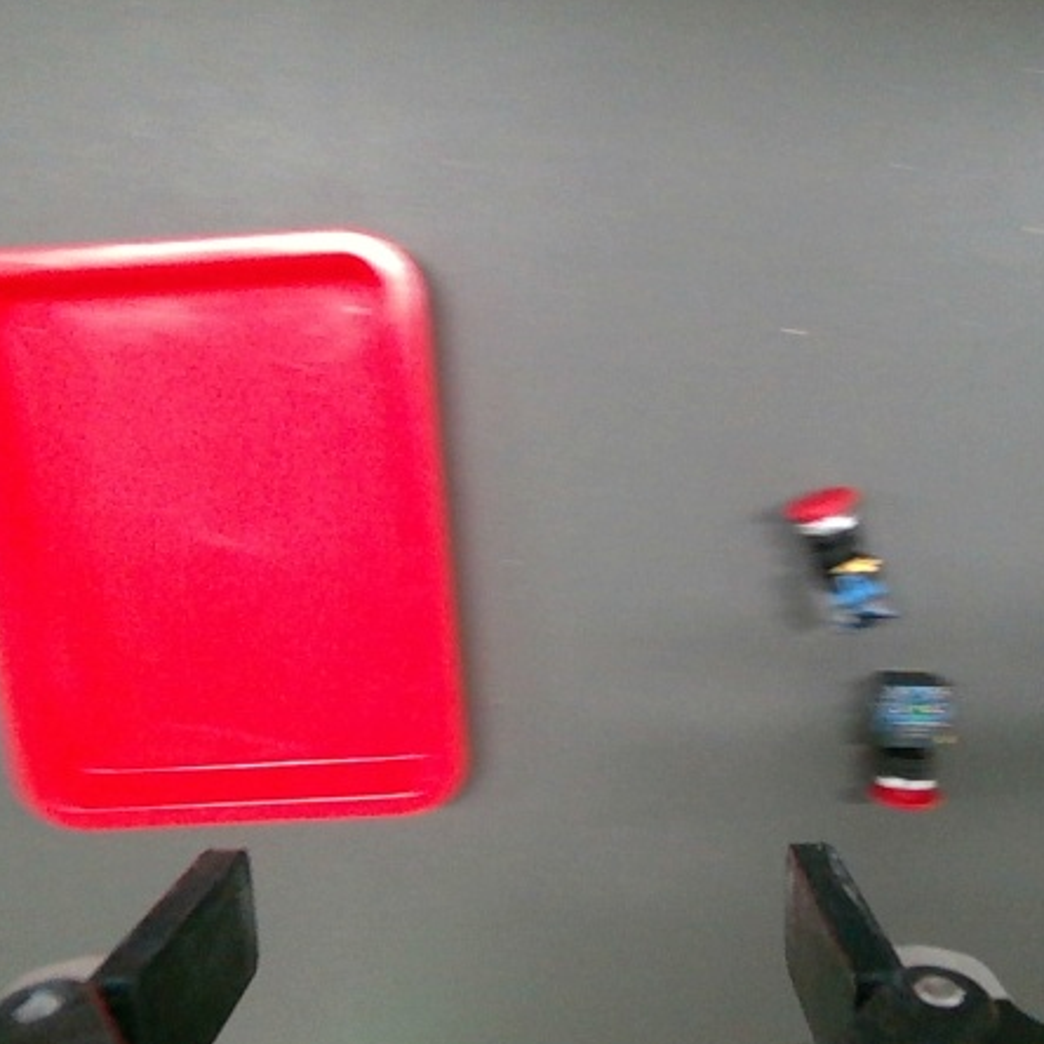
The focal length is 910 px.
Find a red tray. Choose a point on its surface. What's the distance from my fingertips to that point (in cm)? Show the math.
Where the fingertips would meet: at (523, 907), depth: about 16.4 cm
Red tray: at (189, 429), depth: about 52.3 cm
Forward = object depth - fingertip depth = 52.3 - 16.4 = 35.9 cm
Right of the fingertips: about -21.5 cm
Down from the fingertips: about -13.9 cm
Straight-line distance = sqrt(forward^2 + right^2 + down^2) = sqrt(35.9^2 + (-21.5)^2 + (-13.9)^2) = 44.1 cm
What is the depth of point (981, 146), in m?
0.494
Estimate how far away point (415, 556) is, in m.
0.537
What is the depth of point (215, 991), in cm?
13.6
